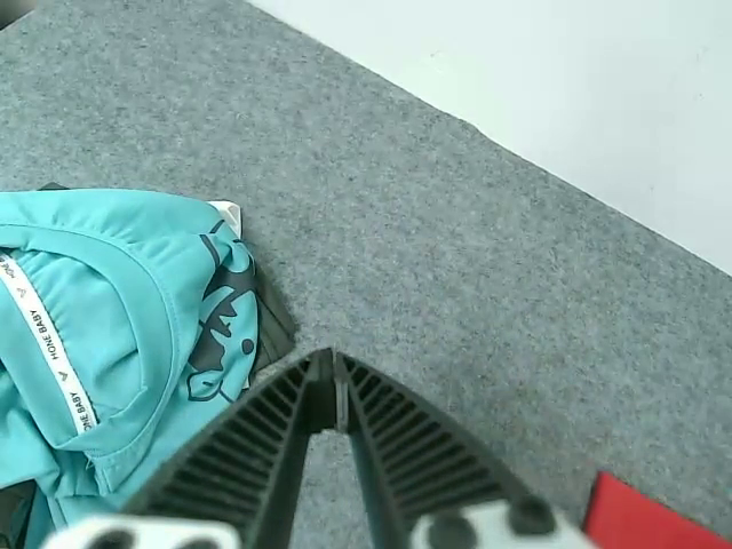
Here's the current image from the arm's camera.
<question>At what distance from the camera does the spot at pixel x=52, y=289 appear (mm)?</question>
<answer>Depth: 269mm.</answer>
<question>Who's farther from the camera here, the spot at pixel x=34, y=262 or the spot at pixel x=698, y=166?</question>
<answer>Looks like the spot at pixel x=698, y=166.</answer>
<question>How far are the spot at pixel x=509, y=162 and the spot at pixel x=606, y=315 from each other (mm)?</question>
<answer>My estimate is 163mm.</answer>
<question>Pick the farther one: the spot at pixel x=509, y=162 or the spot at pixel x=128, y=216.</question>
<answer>It's the spot at pixel x=509, y=162.</answer>
